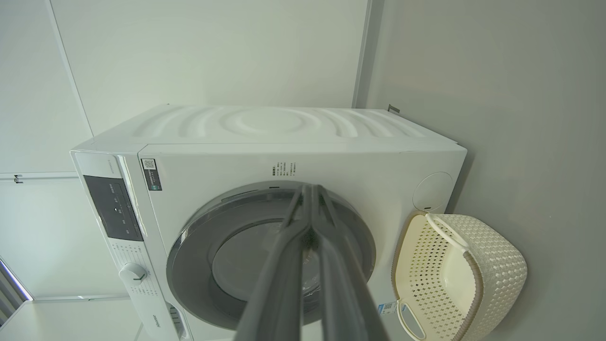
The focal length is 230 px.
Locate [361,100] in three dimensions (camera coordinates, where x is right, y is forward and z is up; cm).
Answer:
(25.9, 101.1, 38.6)

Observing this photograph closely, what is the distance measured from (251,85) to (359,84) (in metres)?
0.447

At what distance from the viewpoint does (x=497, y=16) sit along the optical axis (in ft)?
1.416

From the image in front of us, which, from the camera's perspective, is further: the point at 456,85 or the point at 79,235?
the point at 79,235

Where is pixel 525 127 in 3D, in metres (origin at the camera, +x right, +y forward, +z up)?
(0.397, 0.395, 0.109)

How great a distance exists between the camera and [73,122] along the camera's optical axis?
866 mm

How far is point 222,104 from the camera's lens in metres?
0.917

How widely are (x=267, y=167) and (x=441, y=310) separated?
0.533 m

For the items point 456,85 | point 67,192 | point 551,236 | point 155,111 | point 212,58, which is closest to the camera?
point 551,236

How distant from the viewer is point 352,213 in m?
0.473

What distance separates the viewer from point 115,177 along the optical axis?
0.413m

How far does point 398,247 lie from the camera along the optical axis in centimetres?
57.5

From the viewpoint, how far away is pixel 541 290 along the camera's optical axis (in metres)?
0.367

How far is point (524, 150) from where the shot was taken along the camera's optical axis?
0.397m

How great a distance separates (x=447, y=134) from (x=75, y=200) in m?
1.604

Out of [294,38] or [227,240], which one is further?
[294,38]

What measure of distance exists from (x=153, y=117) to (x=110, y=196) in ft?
0.862

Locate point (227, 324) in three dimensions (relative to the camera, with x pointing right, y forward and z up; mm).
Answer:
(-194, 594, -352)

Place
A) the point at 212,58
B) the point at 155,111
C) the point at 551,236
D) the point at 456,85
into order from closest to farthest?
the point at 551,236 → the point at 456,85 → the point at 155,111 → the point at 212,58

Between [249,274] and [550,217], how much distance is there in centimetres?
59.9

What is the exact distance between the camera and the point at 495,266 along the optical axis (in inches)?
14.71

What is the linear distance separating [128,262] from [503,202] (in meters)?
0.795

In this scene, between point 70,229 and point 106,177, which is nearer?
point 106,177
